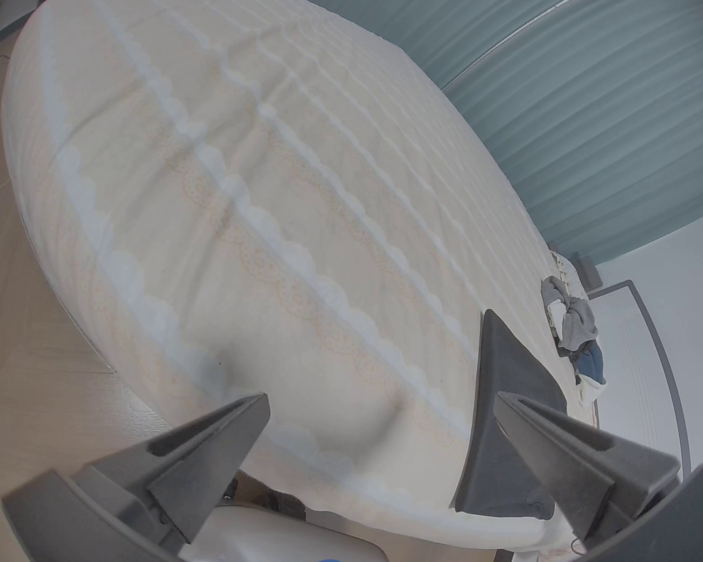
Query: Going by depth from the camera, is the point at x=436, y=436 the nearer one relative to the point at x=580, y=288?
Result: Yes
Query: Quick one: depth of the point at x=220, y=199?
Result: 0.12 m
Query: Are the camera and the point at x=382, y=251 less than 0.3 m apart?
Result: Yes
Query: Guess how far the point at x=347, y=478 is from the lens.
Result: 0.11 m
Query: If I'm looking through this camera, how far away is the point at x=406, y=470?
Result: 0.12 m
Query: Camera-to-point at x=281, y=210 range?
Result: 0.14 m
